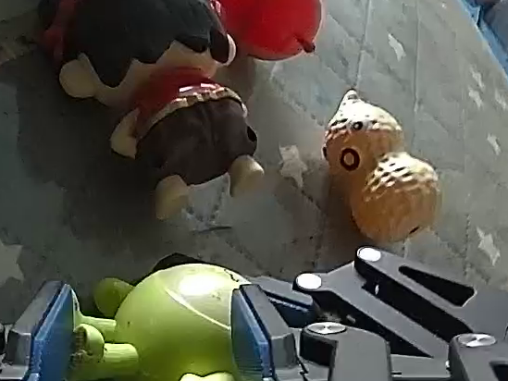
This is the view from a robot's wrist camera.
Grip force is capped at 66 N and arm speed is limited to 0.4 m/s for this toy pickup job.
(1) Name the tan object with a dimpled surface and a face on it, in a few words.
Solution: a peanut-shaped toy
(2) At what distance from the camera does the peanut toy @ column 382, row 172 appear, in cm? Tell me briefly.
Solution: Roughly 29.2 cm from the viewpoint.
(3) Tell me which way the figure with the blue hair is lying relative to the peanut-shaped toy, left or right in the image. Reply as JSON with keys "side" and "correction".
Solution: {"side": "left", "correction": "The figure's hair is black, not blue."}
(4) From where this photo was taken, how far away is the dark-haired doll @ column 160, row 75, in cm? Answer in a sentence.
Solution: I'd say 23.0 cm.
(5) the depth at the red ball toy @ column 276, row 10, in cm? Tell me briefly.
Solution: Around 30.7 cm.
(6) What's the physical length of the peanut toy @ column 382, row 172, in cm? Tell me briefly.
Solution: About 7.2 cm, I think.
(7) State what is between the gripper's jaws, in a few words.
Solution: a shiny light green toy
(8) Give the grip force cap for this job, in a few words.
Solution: 66 N
